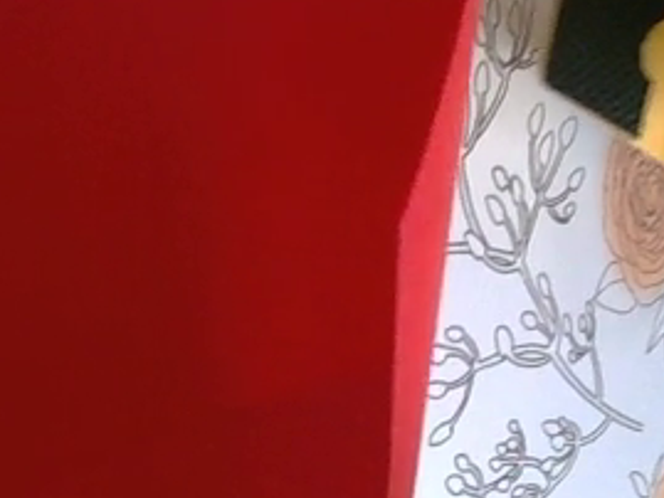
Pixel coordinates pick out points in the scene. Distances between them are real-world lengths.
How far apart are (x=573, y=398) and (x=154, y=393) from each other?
3.84 inches

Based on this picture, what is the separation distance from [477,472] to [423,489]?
0.013 m

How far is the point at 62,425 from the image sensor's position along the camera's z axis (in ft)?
0.303

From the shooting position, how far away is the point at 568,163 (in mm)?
163

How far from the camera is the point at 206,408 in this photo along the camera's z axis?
0.096 metres

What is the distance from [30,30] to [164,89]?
1.2cm

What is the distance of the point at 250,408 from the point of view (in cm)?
9.8

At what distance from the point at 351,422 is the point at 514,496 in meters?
0.069

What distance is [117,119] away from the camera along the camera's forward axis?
0.089 meters

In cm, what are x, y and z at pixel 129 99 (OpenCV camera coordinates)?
(-1.8, -1.3, 8.9)

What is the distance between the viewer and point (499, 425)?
154mm

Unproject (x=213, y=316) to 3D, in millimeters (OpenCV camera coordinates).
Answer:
(-12, 7, 95)

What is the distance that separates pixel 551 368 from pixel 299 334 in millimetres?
79

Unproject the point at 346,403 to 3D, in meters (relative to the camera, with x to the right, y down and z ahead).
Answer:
(0.002, 0.016, 0.100)

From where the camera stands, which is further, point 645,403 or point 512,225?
point 645,403

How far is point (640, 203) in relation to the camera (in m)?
0.182

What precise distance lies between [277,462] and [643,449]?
4.52 inches

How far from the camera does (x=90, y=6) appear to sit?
8.7 cm

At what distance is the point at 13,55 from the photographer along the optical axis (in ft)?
0.279
